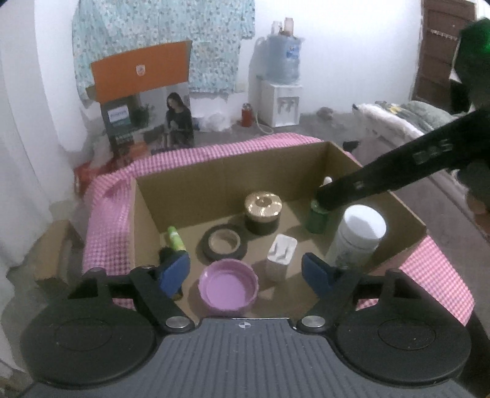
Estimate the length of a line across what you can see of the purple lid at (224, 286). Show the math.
Actual size ≈ 7.2 cm
Opposite edges: (197, 286), (258, 288)
Size in pixels = √((258 − 197)² + (288 − 286)²) = 61 px
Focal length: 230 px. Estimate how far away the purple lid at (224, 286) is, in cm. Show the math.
Depth = focal length × actual size / size in pixels = 230 × 7.2 / 61 = 27.1 cm
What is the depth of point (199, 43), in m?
1.340
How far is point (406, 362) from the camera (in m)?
0.036
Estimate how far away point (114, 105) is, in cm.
84.6
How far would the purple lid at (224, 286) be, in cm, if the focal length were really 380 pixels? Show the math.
Depth = focal length × actual size / size in pixels = 380 × 7.2 / 61 = 44.9 cm
